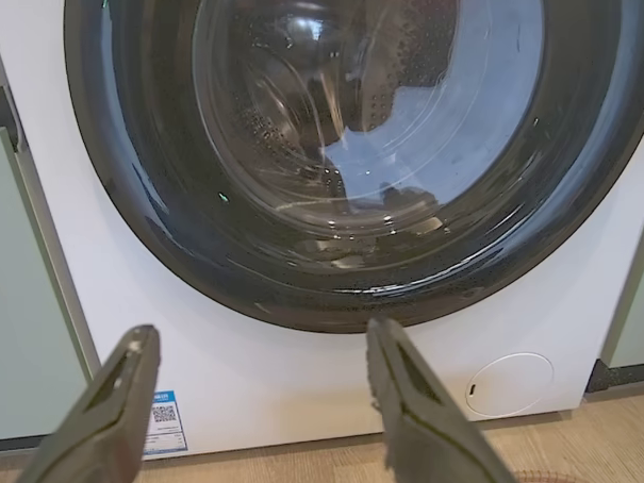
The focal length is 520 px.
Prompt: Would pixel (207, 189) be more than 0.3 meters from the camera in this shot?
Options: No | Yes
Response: Yes

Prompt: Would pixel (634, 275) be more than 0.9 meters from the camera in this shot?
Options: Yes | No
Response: No

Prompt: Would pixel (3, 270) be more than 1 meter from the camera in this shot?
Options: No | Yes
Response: No

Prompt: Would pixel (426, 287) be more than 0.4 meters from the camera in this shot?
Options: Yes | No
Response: Yes

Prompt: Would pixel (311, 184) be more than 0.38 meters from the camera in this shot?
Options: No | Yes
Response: Yes

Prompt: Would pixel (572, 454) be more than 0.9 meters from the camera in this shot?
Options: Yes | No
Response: No

